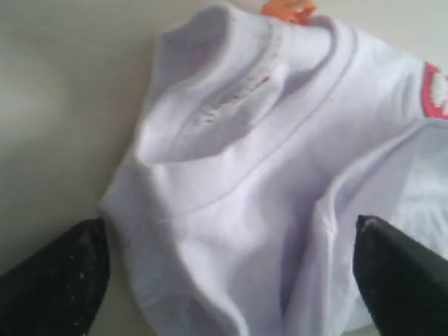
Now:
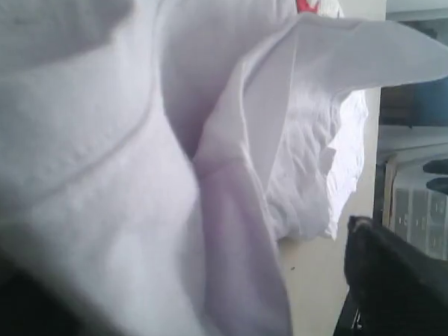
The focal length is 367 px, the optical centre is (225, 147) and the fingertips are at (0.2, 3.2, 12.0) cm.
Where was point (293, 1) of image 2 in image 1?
[418, 105]
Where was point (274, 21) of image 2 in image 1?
[400, 121]
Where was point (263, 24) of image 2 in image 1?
[387, 127]
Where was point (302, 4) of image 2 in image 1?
[427, 105]
